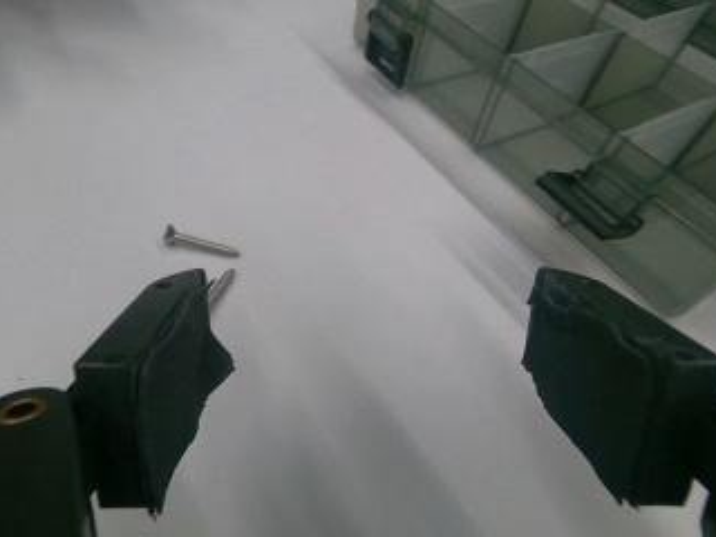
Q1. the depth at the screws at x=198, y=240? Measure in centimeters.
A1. Its depth is about 15.6 centimeters.

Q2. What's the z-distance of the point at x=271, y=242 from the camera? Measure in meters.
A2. Roughly 0.163 meters.

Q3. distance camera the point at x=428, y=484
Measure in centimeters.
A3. Estimated at 12.4 centimeters.

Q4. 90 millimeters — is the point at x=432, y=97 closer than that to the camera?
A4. No.

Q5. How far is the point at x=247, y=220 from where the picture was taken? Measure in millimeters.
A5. The depth is 168 millimeters.

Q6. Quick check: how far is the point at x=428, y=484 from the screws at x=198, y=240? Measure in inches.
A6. Close to 3.9 inches.

